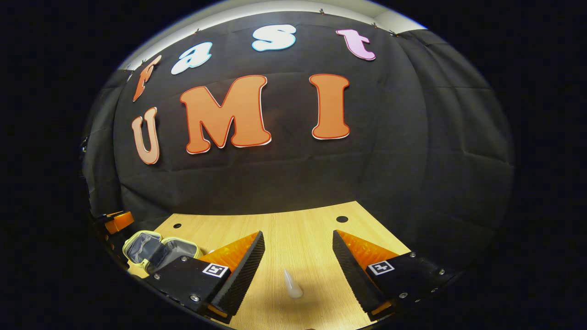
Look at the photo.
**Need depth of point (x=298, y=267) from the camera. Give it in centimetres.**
35.1 cm

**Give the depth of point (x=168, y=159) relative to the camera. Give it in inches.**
19.4 in

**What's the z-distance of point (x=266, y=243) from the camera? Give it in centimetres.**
47.9 cm

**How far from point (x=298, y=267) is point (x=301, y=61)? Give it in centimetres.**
83.5 cm

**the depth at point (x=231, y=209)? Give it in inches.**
25.5 in

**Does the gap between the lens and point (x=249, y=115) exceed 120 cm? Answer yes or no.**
no

